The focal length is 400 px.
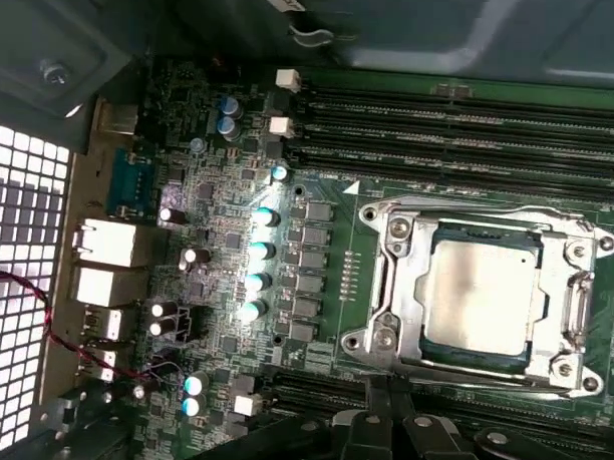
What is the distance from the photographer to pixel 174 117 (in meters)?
0.19

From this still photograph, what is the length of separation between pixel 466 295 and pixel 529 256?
2.8cm

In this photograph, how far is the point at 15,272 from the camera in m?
0.13

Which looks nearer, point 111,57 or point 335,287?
point 111,57

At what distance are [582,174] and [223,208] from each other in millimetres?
150

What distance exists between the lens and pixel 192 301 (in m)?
0.18

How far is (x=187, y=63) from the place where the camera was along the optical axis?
18.6cm

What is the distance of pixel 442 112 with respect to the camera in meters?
0.17

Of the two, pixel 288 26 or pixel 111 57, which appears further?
pixel 288 26

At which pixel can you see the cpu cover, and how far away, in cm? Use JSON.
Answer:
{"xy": [399, 263], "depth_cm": 16.2}

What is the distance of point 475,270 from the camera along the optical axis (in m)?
0.16

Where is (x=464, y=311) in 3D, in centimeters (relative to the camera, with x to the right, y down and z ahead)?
(6.2, 3.2, 15.6)

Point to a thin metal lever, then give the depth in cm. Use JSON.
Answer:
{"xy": [459, 207], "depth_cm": 16.3}

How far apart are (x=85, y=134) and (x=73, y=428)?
12.2cm

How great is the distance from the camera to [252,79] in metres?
0.18

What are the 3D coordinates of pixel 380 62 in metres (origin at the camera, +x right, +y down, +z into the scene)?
(0.032, -0.073, 0.172)

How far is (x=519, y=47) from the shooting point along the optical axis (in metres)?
0.14

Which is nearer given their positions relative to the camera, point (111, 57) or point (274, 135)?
point (111, 57)

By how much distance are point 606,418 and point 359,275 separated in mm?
110
